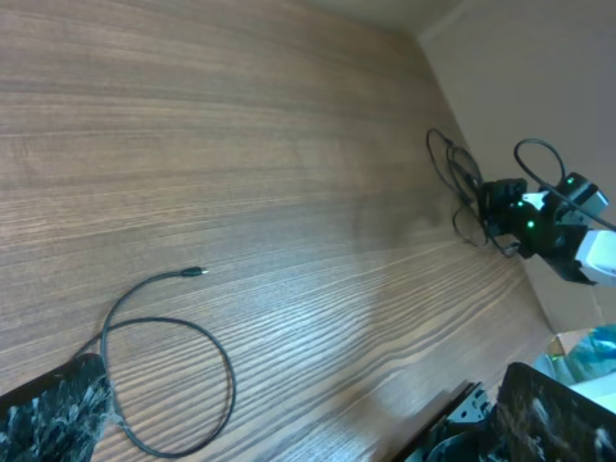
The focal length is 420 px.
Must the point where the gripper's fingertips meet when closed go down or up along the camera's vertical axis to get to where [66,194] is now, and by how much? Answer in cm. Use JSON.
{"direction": "up", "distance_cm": 6.8}

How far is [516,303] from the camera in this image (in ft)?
2.87

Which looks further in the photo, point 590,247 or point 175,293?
point 590,247

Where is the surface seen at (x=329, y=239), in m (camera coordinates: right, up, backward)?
(0.030, -0.012, -0.589)

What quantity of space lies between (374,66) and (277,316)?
0.60 meters

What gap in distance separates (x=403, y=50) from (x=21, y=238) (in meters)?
0.89

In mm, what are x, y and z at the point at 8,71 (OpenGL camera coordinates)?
(-288, 153, -397)

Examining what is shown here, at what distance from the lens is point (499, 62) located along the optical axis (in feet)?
3.08

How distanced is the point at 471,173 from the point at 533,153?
0.441 feet

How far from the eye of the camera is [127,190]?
0.43 meters

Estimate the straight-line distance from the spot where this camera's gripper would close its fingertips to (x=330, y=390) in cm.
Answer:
43.2

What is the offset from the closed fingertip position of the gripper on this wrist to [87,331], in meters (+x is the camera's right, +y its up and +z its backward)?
(-0.190, -0.053, -0.265)

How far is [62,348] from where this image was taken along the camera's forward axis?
343mm

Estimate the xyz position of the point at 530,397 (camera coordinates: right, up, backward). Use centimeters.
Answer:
(4.5, -3.4, -8.3)

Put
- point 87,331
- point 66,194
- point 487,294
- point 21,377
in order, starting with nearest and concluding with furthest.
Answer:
point 21,377 < point 87,331 < point 66,194 < point 487,294

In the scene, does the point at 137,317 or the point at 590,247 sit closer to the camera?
the point at 137,317

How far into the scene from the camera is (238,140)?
0.55 meters

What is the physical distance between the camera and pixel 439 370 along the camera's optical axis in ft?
2.09

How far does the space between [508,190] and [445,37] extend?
0.53 metres

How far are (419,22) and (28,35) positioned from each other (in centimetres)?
85.6

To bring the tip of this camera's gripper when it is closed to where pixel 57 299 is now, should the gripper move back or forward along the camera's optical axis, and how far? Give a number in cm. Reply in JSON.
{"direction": "forward", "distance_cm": 25.9}

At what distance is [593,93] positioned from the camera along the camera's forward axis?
82.0 cm

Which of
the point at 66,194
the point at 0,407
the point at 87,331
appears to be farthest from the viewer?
the point at 66,194

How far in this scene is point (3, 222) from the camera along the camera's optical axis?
13.75 inches

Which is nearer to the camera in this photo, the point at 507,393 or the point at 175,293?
the point at 507,393

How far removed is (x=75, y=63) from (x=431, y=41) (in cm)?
88.2

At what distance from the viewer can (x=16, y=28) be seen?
1.368ft
